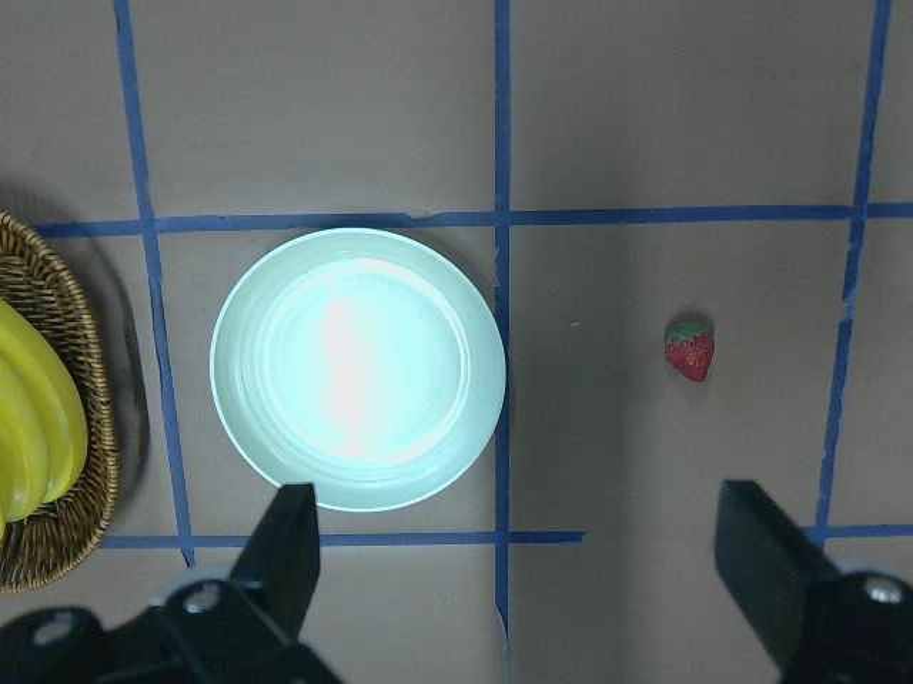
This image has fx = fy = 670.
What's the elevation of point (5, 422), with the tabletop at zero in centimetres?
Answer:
7 centimeters
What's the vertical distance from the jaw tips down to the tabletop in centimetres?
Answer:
31 centimeters
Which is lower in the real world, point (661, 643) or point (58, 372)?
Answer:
point (661, 643)
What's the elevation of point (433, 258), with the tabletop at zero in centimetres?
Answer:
2 centimeters
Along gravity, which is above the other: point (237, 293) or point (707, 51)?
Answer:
point (237, 293)
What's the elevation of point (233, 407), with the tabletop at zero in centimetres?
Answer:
2 centimeters
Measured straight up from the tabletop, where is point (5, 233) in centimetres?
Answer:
2 centimeters
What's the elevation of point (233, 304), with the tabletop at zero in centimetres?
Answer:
2 centimeters
